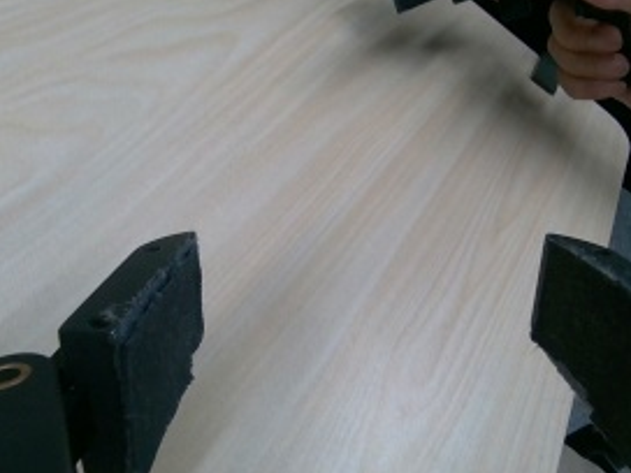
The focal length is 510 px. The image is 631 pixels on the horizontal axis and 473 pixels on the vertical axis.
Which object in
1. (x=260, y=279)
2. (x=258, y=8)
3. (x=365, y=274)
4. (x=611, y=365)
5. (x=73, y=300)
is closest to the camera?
(x=611, y=365)

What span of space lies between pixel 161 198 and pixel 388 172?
0.113m

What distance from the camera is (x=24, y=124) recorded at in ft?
0.619

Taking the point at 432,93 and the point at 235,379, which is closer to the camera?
the point at 235,379

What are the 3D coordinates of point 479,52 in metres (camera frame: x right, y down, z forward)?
(0.115, -0.129, 0.349)

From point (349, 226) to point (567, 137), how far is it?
0.202m

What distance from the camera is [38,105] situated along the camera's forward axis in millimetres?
195

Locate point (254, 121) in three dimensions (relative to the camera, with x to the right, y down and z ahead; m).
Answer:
(-0.028, -0.053, 0.234)

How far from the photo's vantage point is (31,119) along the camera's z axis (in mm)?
191

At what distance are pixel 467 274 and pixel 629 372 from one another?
0.167 metres

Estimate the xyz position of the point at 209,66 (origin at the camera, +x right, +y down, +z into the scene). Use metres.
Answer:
(-0.050, -0.081, 0.241)

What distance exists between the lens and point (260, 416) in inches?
6.67

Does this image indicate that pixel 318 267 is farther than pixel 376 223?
No

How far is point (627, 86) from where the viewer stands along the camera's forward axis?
0.968 feet

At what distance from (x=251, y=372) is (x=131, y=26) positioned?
6.63 inches

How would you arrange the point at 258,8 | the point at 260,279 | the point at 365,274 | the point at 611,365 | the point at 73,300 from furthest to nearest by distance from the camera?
the point at 258,8 > the point at 365,274 > the point at 260,279 > the point at 73,300 > the point at 611,365

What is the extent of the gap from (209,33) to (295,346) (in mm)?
163

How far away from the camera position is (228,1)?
270mm

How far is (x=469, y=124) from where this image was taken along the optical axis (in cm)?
30.1

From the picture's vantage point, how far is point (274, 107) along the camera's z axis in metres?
0.244

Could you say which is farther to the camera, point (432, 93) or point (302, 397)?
point (432, 93)

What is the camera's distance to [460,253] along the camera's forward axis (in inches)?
9.59

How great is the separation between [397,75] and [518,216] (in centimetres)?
10.8
